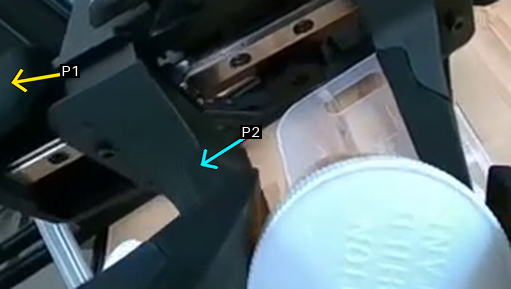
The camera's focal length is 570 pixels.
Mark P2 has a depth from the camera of six inches.
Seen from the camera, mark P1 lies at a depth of six inches.
